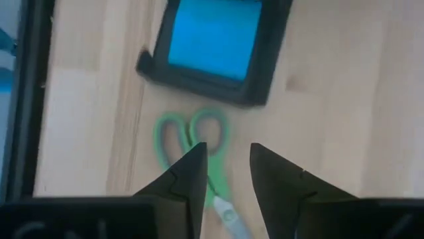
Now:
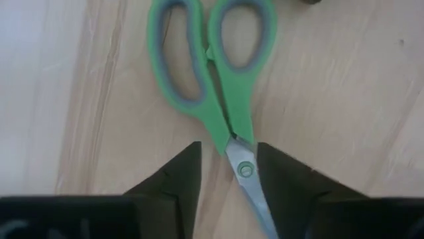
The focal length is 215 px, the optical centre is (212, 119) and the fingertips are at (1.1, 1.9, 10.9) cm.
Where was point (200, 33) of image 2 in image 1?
[185, 134]
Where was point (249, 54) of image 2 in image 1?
[217, 140]
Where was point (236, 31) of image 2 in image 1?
[207, 129]
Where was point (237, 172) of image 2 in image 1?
[223, 218]
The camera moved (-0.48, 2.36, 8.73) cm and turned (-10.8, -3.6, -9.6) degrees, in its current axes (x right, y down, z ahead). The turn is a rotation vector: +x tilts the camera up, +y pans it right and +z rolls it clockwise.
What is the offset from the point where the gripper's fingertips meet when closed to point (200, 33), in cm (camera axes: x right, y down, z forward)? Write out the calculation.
Same point in image 1: (185, 134)
Lens distortion: small
Corrected for the turn = (185, 134) rotated by (10.8, 3.6, 9.6) degrees = (200, 90)
Disparity in y = 90 - 33 = 57 px
Pixels from centre = 90 - 119 = -29 px
Depth = (focal length * move down - pixels from centre * move ahead) / disparity = (215 * 2.36 - (-29) * 8.73) / 57 = (507.4 - (-253.17)) / 57 = 760.57 / 57 = 13.3 cm
Right of the camera = (x - centre x) * depth / focal length = (200 - 212) * 13.3 / 215 = -0.7 cm
Down from the camera = (y - centre y) * depth / focal length = (33 - 119) * 13.3 / 215 = -5.3 cm
From the fingertips = (right, down, depth) - fingertips = (-0.7, -5.3, 13.3) - (1.1, 1.9, 10.9) = (-1.8, -7.2, 2.4) cm
Between the fingers? no
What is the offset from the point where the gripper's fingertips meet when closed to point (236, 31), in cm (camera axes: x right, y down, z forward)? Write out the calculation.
Same point in image 1: (207, 129)
Lens distortion: small
Corrected for the turn = (207, 129) rotated by (10.8, 3.6, 9.6) degrees = (222, 89)
Disparity in y = 89 - 31 = 58 px
Pixels from centre = 89 - 119 = -30 px
Depth = (focal length * move down - pixels from centre * move ahead) / disparity = (215 * 2.36 - (-30) * 8.73) / 58 = (507.4 - (-261.9)) / 58 = 769.3 / 58 = 13.3 cm
Right of the camera = (x - centre x) * depth / focal length = (236 - 212) * 13.3 / 215 = 1.5 cm
Down from the camera = (y - centre y) * depth / focal length = (31 - 119) * 13.3 / 215 = -5.4 cm
From the fingertips = (right, down, depth) - fingertips = (1.5, -5.4, 13.3) - (1.1, 1.9, 10.9) = (0.4, -7.3, 2.4) cm
Between the fingers? no
